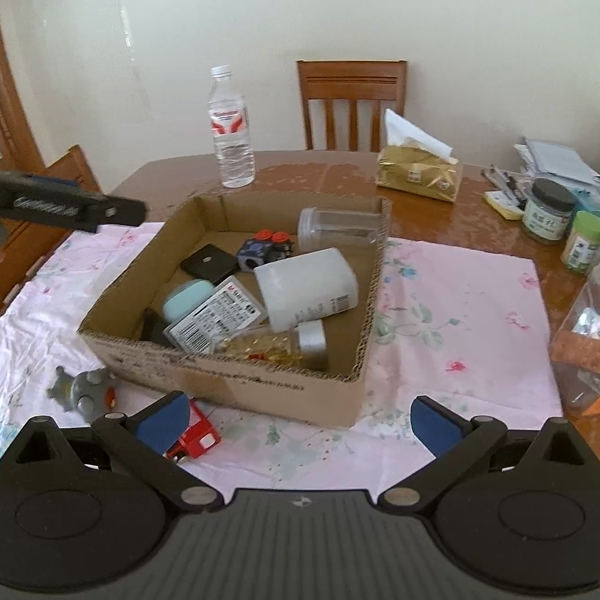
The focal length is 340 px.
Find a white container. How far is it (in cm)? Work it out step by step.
Location: (311, 286)
Opposite edges: (264, 301), (353, 272)
Size in pixels = sqrt((353 - 264)^2 + (301 - 272)^2) = 94 px
Real size ≈ 8.2 cm
Depth = focal length * real size / size in pixels = 340 * 8.2 / 94 = 29.7 cm
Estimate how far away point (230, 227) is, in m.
0.447
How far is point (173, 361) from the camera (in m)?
0.246
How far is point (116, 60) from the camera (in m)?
1.036
